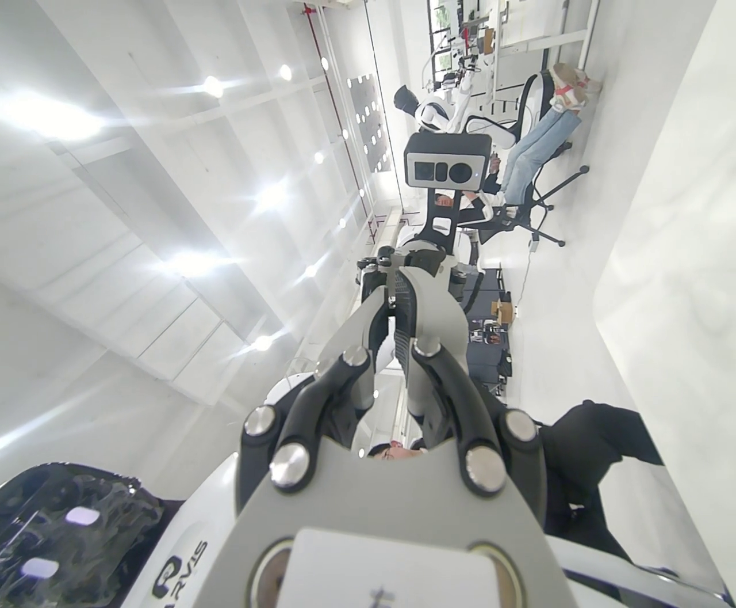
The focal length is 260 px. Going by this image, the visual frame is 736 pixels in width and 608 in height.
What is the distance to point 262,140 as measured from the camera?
3.805 metres

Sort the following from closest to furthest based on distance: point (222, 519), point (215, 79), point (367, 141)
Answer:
point (222, 519)
point (215, 79)
point (367, 141)

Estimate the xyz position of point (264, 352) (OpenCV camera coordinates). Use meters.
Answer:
(-1.905, 1.029, 3.860)

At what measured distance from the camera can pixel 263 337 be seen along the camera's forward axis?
3.892m

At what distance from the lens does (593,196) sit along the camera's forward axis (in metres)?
1.738

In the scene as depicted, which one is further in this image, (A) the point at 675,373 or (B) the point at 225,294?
(B) the point at 225,294

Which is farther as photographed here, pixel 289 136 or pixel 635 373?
pixel 289 136

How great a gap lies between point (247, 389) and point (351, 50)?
6.489 meters

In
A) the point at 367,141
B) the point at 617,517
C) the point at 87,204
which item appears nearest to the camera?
the point at 617,517

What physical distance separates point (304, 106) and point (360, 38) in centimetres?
192.7

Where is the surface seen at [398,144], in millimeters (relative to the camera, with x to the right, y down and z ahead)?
(199, -3257, 5963)

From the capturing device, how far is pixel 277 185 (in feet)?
13.251

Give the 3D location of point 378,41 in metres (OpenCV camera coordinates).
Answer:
(-0.223, -4.671, 4.933)

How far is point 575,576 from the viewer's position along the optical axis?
12.53 inches

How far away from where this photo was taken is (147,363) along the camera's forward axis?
2.701m

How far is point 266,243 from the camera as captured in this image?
12.691 ft

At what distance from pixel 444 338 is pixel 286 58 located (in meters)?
5.862

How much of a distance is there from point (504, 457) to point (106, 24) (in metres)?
4.310

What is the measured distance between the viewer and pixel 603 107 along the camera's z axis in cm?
160.3

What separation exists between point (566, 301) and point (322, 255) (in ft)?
13.099

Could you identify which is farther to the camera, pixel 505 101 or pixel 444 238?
pixel 505 101

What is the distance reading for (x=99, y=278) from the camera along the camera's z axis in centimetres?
240.7

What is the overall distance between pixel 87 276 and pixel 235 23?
3727mm
